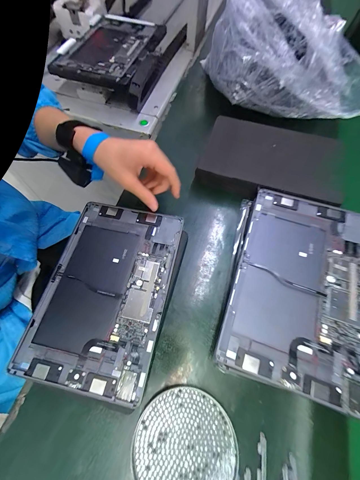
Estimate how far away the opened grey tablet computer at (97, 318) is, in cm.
31.5
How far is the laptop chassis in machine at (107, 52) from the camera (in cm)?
55.0
